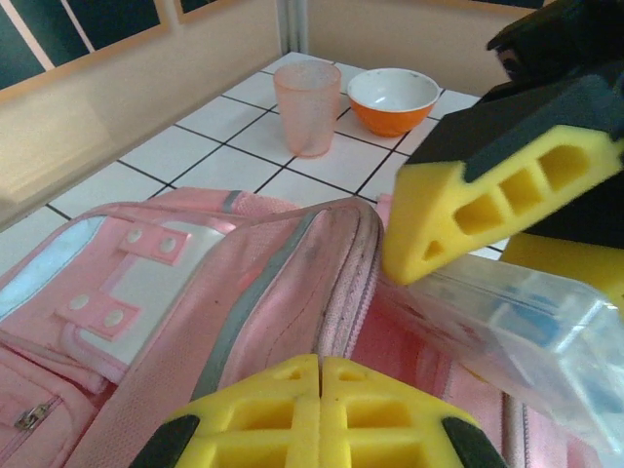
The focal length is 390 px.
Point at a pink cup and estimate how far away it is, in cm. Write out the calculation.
Pixel: (302, 117)
Opposite edges: (307, 60), (307, 157)
Apparent span = 157 - 60 = 97 px
Actual span ≈ 11.3 cm
Distance from the camera = focal length · actual span / apparent span = 390 · 11.3 / 97 = 45.4 cm
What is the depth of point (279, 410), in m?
0.071
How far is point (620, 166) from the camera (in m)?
0.095
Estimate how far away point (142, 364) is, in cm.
21.0
